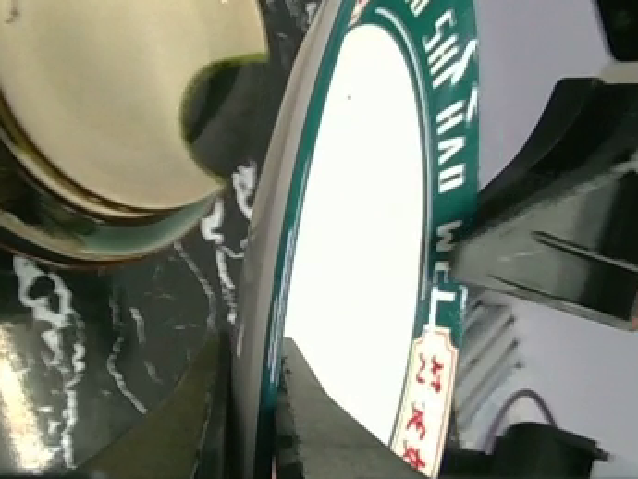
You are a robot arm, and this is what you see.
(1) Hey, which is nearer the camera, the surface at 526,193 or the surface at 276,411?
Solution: surface at 276,411
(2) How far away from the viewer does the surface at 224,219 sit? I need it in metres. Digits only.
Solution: 0.451
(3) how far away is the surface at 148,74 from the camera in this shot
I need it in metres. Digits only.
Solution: 0.326
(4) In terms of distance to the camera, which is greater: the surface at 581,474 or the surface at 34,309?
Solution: surface at 581,474
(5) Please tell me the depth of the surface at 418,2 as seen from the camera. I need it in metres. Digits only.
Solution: 0.205
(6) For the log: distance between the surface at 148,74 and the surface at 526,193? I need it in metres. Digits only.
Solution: 0.173
